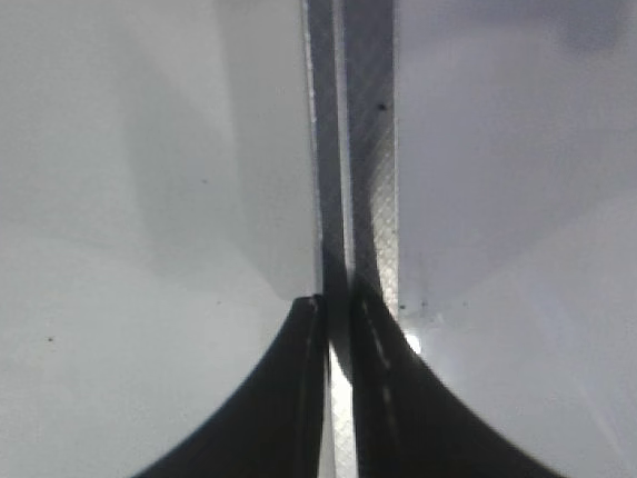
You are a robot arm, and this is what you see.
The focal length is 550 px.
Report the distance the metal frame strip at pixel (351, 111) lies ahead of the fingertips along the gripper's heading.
0.5 in
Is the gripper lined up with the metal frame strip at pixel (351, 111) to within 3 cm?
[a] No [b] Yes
[a]
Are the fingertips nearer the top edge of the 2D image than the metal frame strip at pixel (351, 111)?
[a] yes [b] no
[b]
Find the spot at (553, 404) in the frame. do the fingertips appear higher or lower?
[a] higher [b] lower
[a]
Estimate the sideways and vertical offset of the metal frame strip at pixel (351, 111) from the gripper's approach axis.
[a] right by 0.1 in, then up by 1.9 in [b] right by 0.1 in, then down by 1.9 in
[a]
